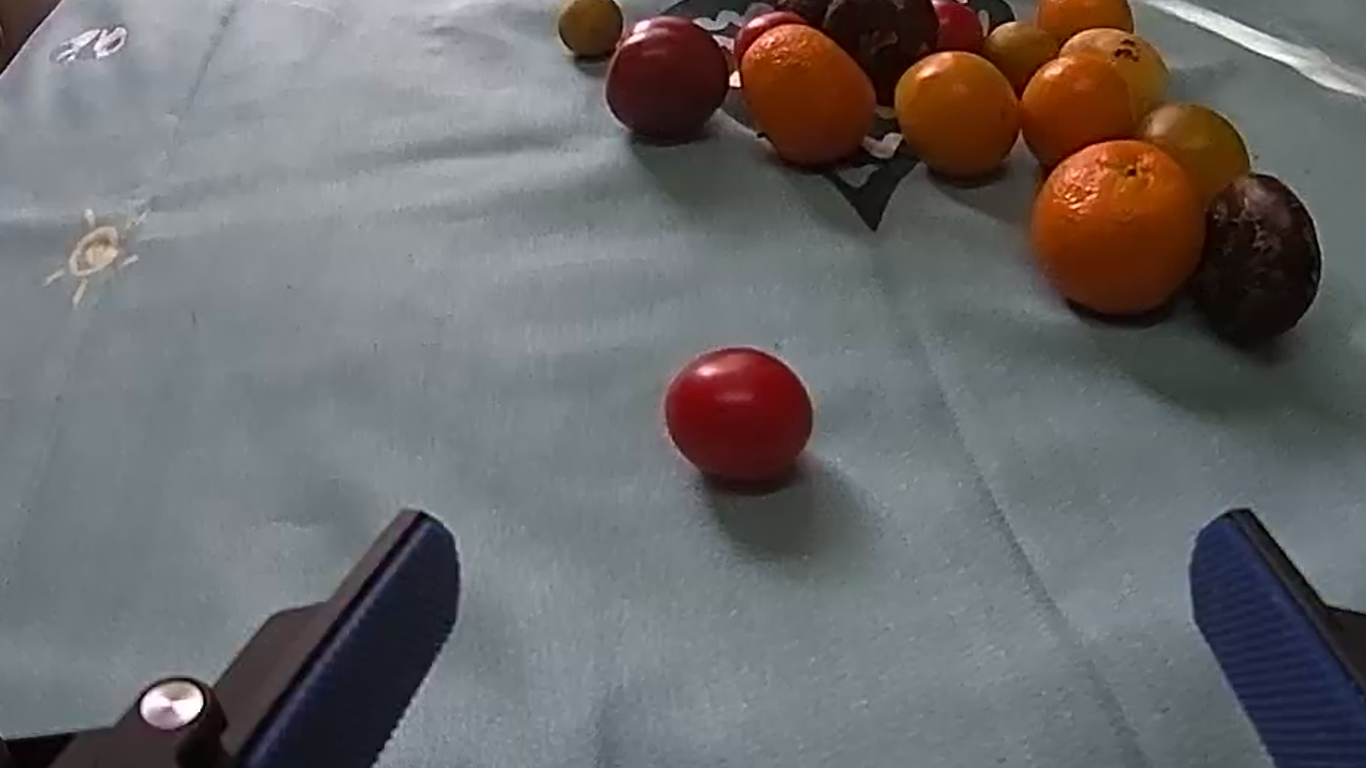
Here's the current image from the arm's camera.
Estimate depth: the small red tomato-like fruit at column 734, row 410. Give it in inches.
I'd estimate 7.1 inches.
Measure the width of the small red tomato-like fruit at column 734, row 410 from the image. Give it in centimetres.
roughly 3.0 centimetres
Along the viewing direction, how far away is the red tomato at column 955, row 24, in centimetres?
Estimated at 31.2 centimetres.
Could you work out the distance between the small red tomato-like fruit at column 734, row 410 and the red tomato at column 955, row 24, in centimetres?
They're about 18.5 centimetres apart.
